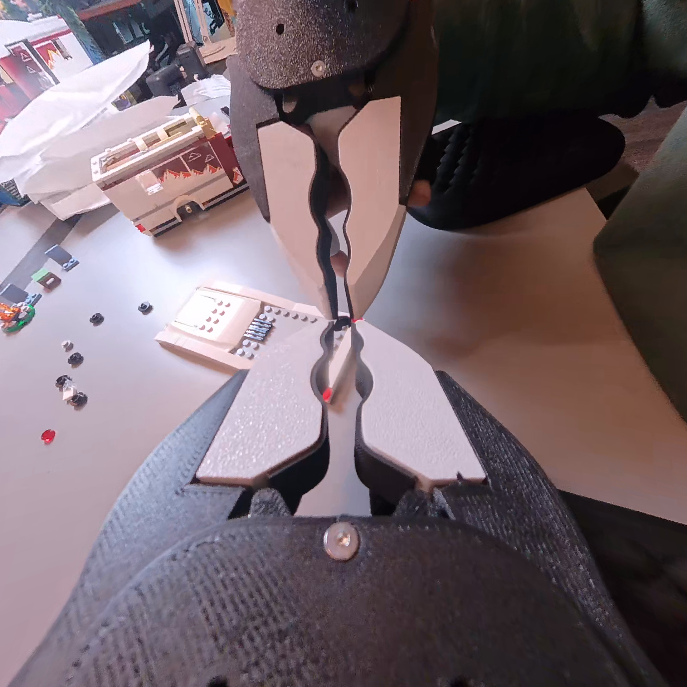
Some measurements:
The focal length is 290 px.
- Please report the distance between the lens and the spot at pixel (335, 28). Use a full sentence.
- The spot at pixel (335, 28) sits 11.3 cm from the camera.
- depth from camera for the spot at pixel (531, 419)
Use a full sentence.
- The camera is separated from the spot at pixel (531, 419) by 15.4 cm.
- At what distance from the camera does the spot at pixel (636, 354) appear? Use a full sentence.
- Relative to the camera, the spot at pixel (636, 354) sits at a depth of 16.0 cm.
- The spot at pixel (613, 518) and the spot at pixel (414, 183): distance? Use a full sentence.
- Going straight from the spot at pixel (613, 518) to the spot at pixel (414, 183) covers 16.3 cm.
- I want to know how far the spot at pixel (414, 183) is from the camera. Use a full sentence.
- The spot at pixel (414, 183) lies at roughly 13.4 cm from the camera.
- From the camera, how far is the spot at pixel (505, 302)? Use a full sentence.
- The distance between the lens and the spot at pixel (505, 302) is 19.3 cm.
